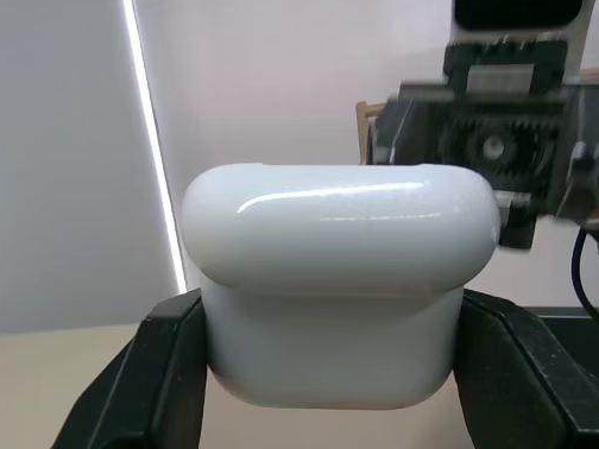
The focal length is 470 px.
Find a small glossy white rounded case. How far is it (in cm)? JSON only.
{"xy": [338, 269], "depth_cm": 7.4}
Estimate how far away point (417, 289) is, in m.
0.076
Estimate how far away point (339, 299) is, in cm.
8.4
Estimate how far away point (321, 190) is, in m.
0.074
